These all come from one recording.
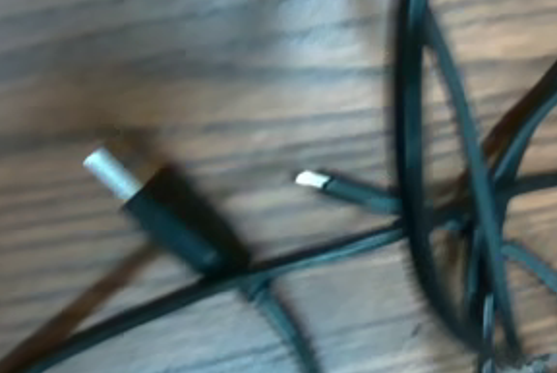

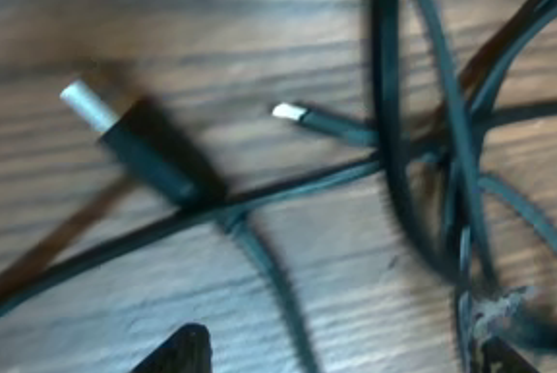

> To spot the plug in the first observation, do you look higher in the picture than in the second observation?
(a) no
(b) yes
a
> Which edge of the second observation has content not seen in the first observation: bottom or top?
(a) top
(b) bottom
b
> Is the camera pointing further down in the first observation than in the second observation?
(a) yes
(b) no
b
